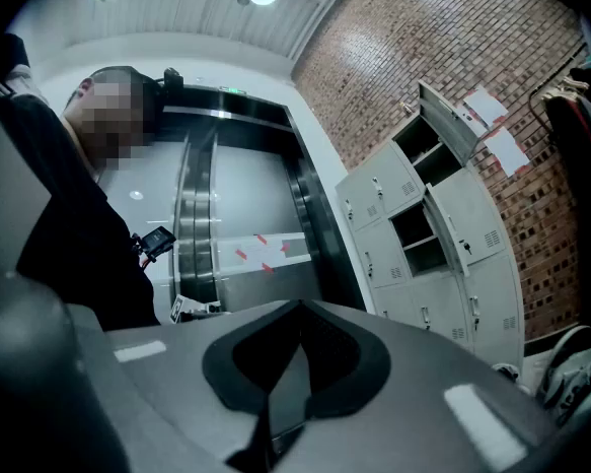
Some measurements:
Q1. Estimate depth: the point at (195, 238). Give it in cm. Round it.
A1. 86

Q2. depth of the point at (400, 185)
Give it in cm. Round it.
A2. 76

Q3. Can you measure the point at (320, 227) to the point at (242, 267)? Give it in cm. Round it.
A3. 64

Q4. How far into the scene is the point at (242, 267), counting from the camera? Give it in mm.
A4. 926

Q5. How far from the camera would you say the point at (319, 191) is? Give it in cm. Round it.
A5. 118

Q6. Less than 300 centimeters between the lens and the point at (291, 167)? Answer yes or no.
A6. Yes.

